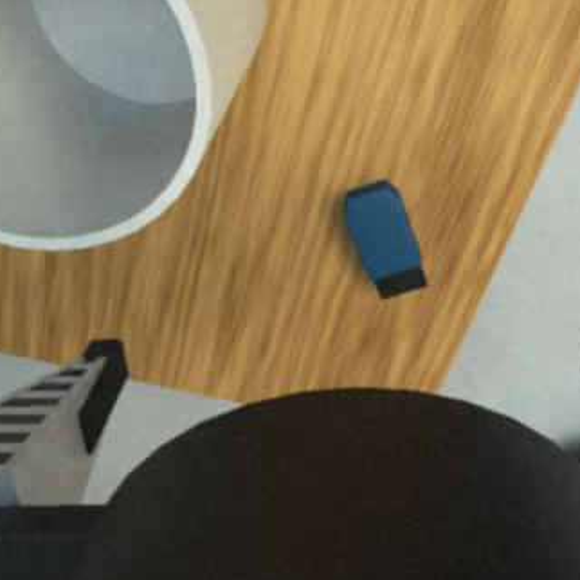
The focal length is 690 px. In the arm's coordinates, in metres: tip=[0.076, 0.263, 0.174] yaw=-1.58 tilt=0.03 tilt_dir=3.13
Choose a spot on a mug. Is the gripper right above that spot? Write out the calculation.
Mug: pixel (53, 40)
Spot straight below the gripper: (355, 138)
Error right in the image ≈ -0.100 m
Error up in the image ≈ 0.036 m
Image right, in the arm's axes = (cos(yaw), sin(yaw)) = (cos(-1.58), sin(-1.58)) = (-0.009, -1.000)
Image up, in the arm's axes = (-sin(yaw), cos(yaw)) = (1.000, -0.009)
Move = error right × image right + error up × image up = -0.100 × (-0.009, -1.000) + 0.036 × (1.000, -0.009) = (0.037, 0.100) m
Target = tip + move = (0.076, 0.263) + (0.037, 0.100) = (0.113, 0.363) m
Length of the move = √(0.037² + 0.100²) = 0.107 m
Lined up (within 0.02 m)? 0.107 ≥ 0.02, so no
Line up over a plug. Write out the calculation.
Plug: pixel (384, 238)
Spot straight below the gripper: (355, 138)
Error right in the image ≈ 0.010 m
Error up in the image ≈ -0.035 m
Image right, in the arm's axes = (cos(yaw), sin(yaw)) = (cos(-1.58), sin(-1.58)) = (-0.009, -1.000)
Image up, in the arm's axes = (-sin(yaw), cos(yaw)) = (1.000, -0.009)
Move = error right × image right + error up × image up = 0.010 × (-0.009, -1.000) + (-0.035) × (1.000, -0.009) = (-0.035, -0.010) m
Target = tip + move = (0.076, 0.263) + (-0.035, -0.010) = (0.041, 0.253) m
Length of the move = √((-0.035)² + (-0.010)²) = 0.036 m
Lined up before moving (within 0.02 m)? 0.036 ≥ 0.02, so no
